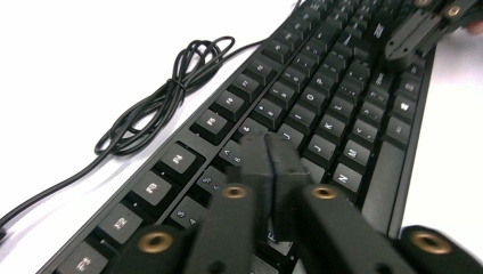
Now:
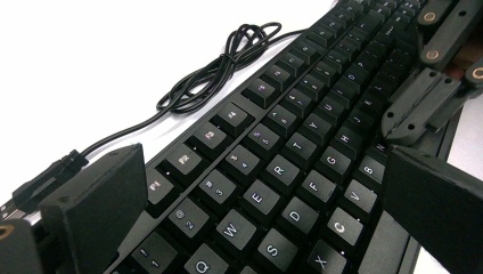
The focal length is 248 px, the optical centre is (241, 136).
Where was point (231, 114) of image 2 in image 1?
[177, 158]
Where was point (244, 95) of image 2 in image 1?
[192, 130]
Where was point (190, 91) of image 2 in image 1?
[135, 126]
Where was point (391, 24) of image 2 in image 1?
[348, 32]
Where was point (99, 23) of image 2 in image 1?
[24, 47]
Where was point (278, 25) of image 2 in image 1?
[231, 39]
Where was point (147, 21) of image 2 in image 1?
[84, 41]
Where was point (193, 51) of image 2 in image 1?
[138, 76]
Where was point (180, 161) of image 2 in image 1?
[116, 226]
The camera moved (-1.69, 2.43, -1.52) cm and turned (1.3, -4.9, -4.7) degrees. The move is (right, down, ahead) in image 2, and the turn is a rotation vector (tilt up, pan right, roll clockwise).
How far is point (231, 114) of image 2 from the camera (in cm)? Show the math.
Same point in image 1: (177, 158)
Lens distortion: small
Without the rotation = (177, 158) rotated by (-1.3, 4.9, 4.7) degrees = (197, 159)
Disparity in y = 159 − 114 = 45 px
Pixels from centre = 159 − 136 = 23 px
Depth = (focal length × move down − pixels from centre × move ahead) ÷ disparity = (248 × 2.43 − 23 × (-1.52)) ÷ 45 = (602.64 − (-34.96)) ÷ 45 = 637.6 ÷ 45 = 14.2 cm
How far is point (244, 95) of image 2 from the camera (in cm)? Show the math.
Same point in image 1: (192, 130)
Lens distortion: small
Without the rotation = (192, 130) rotated by (-1.3, 4.9, 4.7) degrees = (214, 133)
Disparity in y = 133 − 95 = 38 px
Pixels from centre = 133 − 136 = -3 px
Depth = (focal length × move down − pixels from centre × move ahead) ÷ disparity = (248 × 2.43 − (-3) × (-1.52)) ÷ 38 = (602.64 − 4.56) ÷ 38 = 598.08 ÷ 38 = 15.7 cm
